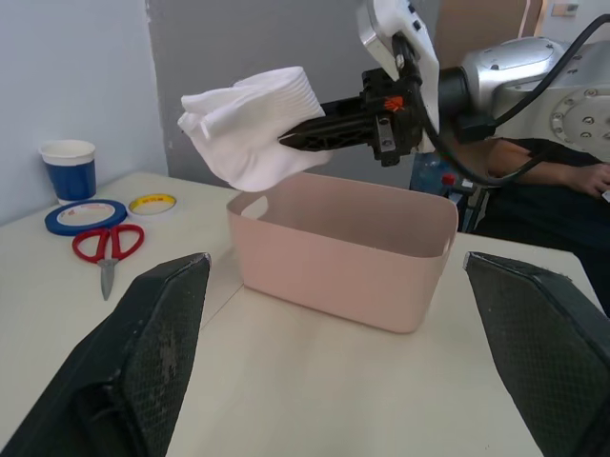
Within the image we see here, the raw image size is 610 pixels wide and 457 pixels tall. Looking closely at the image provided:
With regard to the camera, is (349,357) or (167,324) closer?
(167,324)

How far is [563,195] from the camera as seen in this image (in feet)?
2.943

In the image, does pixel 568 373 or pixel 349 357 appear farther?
pixel 349 357

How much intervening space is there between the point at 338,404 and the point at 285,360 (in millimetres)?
64

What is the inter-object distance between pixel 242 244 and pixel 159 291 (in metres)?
0.331

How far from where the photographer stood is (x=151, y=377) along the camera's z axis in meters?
0.063

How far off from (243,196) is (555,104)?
308 mm

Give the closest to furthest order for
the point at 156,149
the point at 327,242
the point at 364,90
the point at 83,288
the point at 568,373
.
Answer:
1. the point at 568,373
2. the point at 364,90
3. the point at 327,242
4. the point at 83,288
5. the point at 156,149

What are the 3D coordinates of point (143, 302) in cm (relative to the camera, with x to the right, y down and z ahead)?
(-2.9, 1.4, 6.8)

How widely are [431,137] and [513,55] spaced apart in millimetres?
98

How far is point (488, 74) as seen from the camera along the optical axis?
0.814ft

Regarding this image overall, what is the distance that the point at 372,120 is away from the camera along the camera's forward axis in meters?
0.242

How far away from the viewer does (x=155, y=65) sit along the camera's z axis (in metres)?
0.780

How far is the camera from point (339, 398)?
1.014 feet

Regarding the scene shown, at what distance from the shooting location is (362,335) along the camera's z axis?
371 mm

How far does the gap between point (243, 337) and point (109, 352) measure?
12.85 inches

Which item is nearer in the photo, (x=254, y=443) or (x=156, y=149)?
(x=254, y=443)

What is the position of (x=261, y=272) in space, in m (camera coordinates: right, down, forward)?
(-0.046, 0.050, 0.410)

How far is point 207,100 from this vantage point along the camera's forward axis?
0.251m

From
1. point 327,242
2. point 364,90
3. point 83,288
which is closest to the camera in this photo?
point 364,90

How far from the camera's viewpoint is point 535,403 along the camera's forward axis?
0.237 ft

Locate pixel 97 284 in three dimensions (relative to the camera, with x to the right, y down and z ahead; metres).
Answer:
(-0.248, 0.069, 0.450)

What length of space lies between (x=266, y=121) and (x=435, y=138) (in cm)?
11.0
